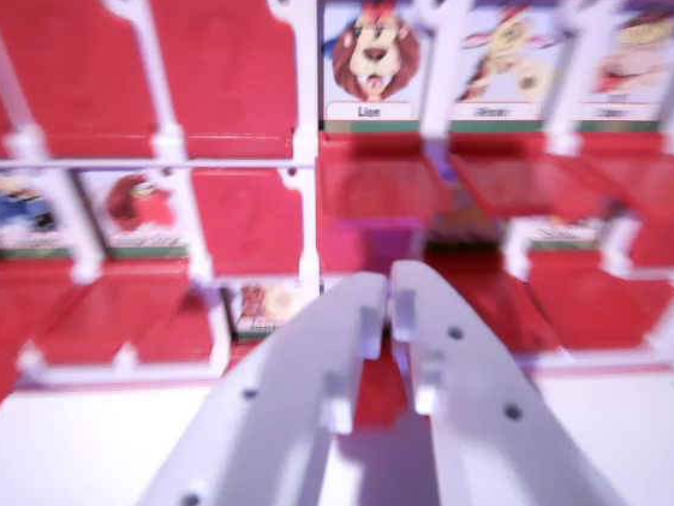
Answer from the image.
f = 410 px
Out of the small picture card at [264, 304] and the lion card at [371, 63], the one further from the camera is the small picture card.
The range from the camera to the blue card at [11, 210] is 114 millimeters.
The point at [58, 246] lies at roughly 122 millimeters from the camera.
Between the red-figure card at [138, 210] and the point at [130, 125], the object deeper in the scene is the red-figure card at [138, 210].
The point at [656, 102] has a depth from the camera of 99 millimeters.
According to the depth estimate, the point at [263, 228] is 114 millimeters from the camera.
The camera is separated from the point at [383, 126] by 101 millimeters.
